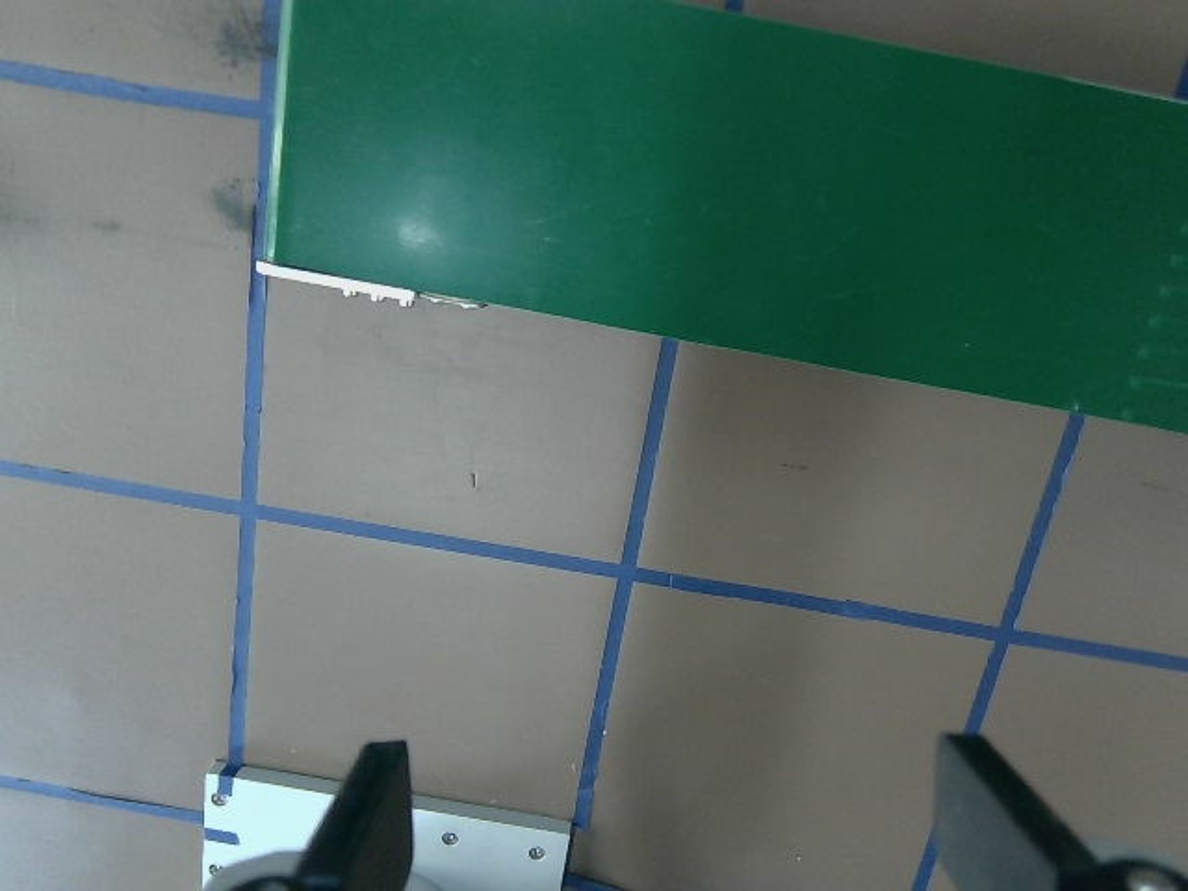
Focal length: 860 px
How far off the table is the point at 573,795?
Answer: 0 millimeters
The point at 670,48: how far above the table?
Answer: 67 millimeters
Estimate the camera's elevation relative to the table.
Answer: 495 millimeters
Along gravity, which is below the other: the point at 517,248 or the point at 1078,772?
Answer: the point at 1078,772
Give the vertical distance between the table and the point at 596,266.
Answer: 71 millimeters
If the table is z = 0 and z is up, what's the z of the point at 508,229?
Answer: 70 millimeters
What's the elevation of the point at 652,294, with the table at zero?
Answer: 72 millimeters
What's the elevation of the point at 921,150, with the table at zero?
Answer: 66 millimeters
